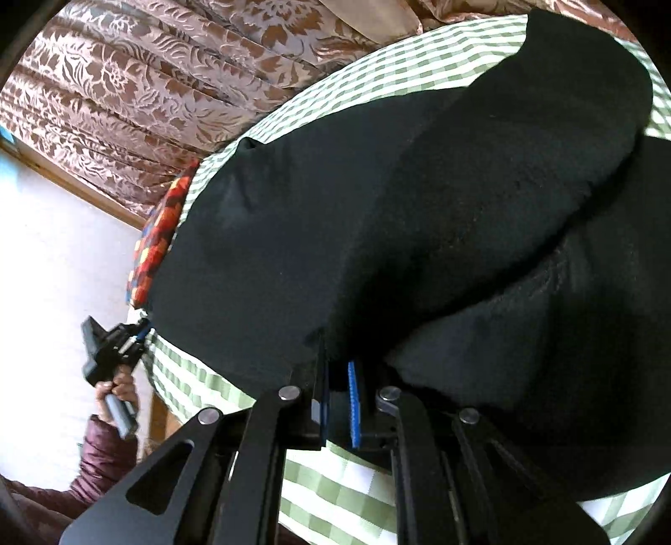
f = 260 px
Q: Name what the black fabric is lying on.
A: A green-and-white checked cloth.
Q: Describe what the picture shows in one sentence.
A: A gripper reaches over black fabric spread on a green-and-white checked cloth, with a patterned brown fabric behind it and a person's hand holding another black device at the left.
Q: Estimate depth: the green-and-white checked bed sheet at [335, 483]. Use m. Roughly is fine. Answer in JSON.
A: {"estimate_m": 0.10}
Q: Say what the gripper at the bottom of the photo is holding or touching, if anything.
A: It seems to be touching the black fabric.
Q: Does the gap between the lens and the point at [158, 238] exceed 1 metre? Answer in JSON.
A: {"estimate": false}
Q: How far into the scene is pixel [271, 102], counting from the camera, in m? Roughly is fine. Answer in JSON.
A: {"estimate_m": 0.42}
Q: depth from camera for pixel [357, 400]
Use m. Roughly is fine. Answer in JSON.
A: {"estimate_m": 0.08}
